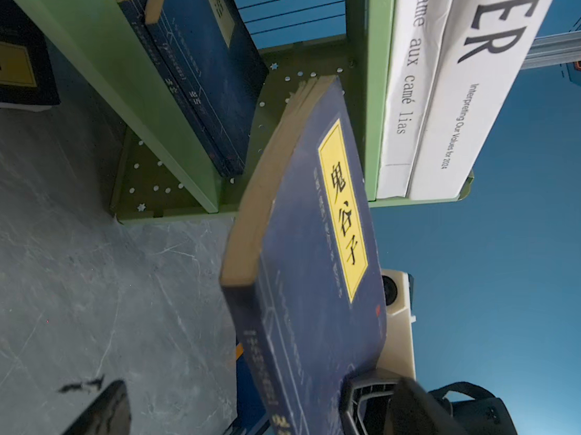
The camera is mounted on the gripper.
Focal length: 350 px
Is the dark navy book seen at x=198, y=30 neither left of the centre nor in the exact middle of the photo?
no
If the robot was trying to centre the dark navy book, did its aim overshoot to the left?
no
